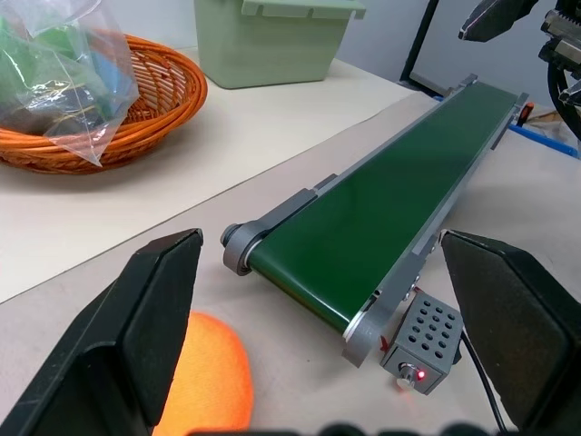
Input: At what distance from the camera does the surface at (34, 199) appear?
A: 24in
B: 12in
C: 3in
D: 6in
Output: B
Input: I'd like the distance from the camera to the surface at (320, 403).
A: 1in
B: 9in
C: 4in
D: 2in
Output: B
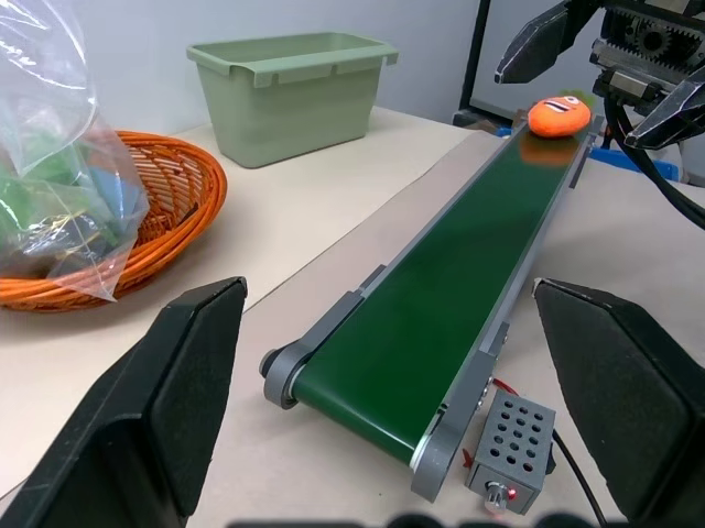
Input: At what distance from the camera does the surface at (425, 319) appear?
A: 11in
B: 24in
C: 16in
D: 8in
Output: A
Input: I'd like the distance from the camera to the surface at (11, 466).
A: 7in
B: 10in
C: 4in
D: 5in
Output: B
